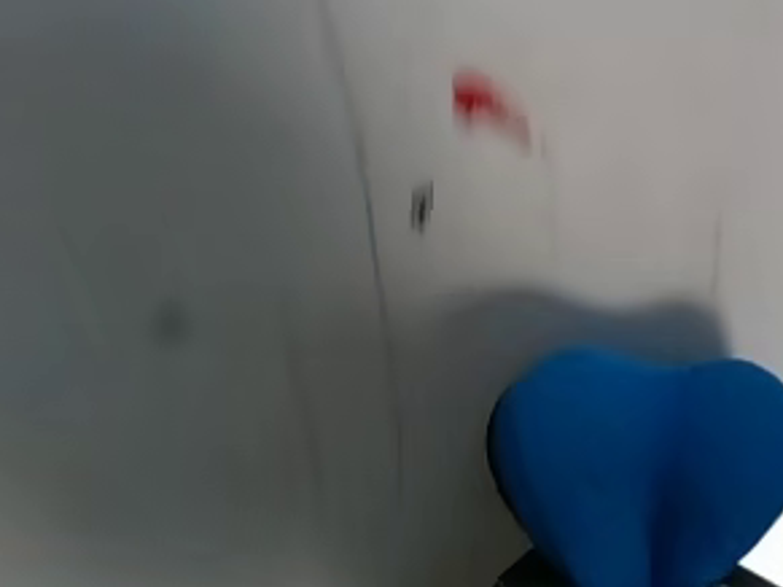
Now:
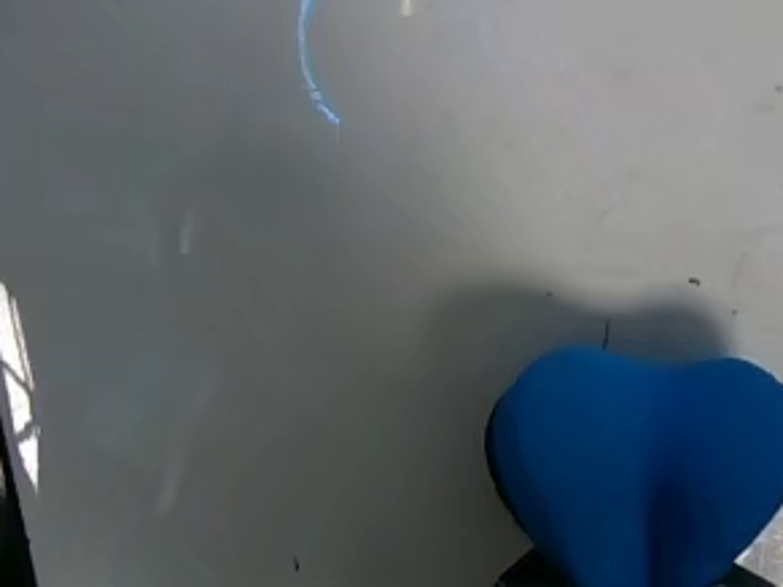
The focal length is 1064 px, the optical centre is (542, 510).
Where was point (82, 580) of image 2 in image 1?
out of view
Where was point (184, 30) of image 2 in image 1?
out of view
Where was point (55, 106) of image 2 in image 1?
out of view
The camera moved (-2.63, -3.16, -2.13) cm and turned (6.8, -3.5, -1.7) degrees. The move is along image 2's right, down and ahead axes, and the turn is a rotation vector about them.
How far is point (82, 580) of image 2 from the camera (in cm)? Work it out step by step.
Same point in image 1: out of view, so can't triangulate
Depth ≈ 13.2 cm
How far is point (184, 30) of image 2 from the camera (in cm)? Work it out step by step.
Same point in image 1: out of view, so can't triangulate
Depth ≈ 11.6 cm
